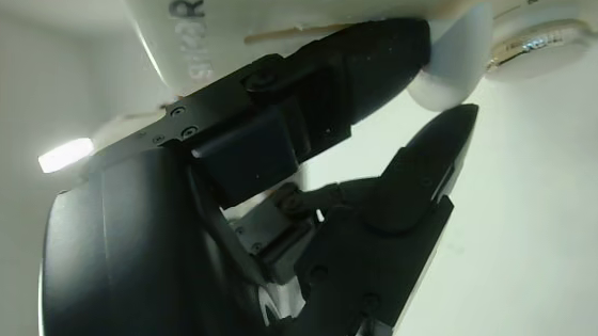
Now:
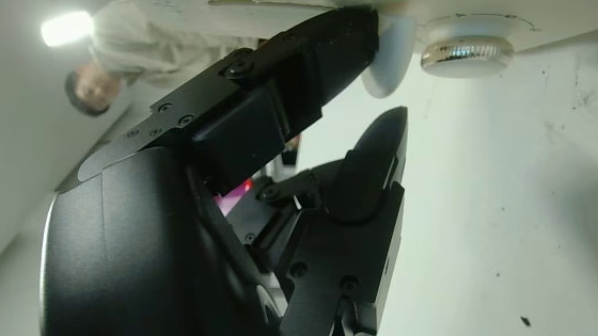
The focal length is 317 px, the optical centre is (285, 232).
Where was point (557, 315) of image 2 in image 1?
out of view
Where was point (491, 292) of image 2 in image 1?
out of view
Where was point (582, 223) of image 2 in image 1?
out of view
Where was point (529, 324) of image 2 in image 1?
out of view
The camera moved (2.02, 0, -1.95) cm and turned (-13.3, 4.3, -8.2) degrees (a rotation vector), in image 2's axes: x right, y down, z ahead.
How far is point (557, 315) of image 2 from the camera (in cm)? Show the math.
Match in image 1: out of view, so can't triangulate
Depth by eye: about 9.9 cm
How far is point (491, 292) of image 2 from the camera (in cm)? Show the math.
Match in image 1: out of view, so can't triangulate
Depth by eye: about 12.5 cm
